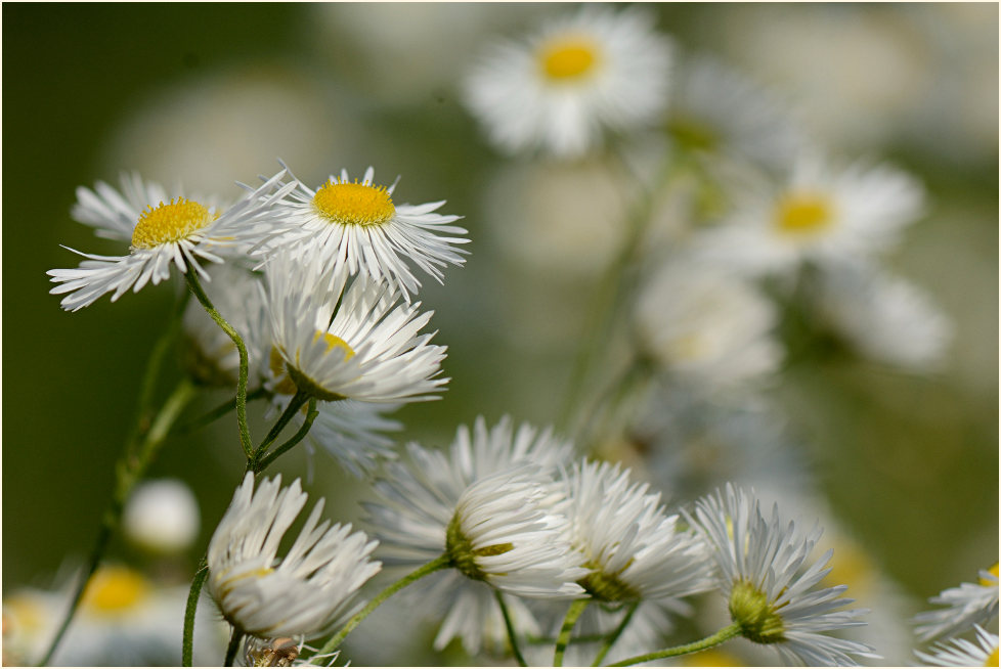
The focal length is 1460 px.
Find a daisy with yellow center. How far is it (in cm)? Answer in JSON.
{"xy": [160, 236], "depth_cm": 11.8}
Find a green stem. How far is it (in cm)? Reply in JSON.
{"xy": [240, 349], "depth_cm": 10.9}
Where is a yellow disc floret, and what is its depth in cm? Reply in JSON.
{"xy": [354, 204], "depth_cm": 12.1}
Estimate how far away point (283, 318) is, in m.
0.112
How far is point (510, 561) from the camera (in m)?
0.115
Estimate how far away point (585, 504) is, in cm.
12.2
